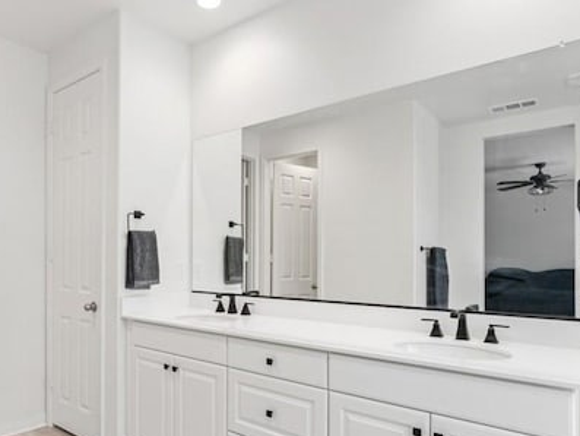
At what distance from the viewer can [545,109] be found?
2.03m

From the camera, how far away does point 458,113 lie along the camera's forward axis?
2227mm

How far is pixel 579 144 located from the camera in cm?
194

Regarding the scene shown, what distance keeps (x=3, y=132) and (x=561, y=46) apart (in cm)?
309

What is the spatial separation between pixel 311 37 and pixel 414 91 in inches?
26.9

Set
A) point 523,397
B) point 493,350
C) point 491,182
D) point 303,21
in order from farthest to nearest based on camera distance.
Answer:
point 303,21, point 491,182, point 493,350, point 523,397

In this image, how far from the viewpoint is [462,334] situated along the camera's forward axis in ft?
6.50

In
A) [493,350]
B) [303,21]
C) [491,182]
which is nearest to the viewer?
[493,350]

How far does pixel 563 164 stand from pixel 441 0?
2.90ft

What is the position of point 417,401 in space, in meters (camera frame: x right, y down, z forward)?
(0.43, 0.64, 1.62)

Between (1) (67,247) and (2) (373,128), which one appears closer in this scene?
(2) (373,128)

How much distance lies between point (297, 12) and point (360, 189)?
1.07m

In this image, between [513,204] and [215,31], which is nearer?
[513,204]

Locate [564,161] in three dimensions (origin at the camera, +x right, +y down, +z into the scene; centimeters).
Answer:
(105, -21, 198)

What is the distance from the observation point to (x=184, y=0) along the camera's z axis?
2687 millimetres

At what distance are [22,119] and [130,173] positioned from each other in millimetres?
1031

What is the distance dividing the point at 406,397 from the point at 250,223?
153cm

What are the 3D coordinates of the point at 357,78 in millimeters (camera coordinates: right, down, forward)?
(321, -696, 2462)

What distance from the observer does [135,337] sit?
254cm

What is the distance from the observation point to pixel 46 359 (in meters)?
3.05

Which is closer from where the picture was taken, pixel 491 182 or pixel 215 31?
pixel 491 182

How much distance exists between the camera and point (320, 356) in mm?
1839

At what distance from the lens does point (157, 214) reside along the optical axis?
289 cm
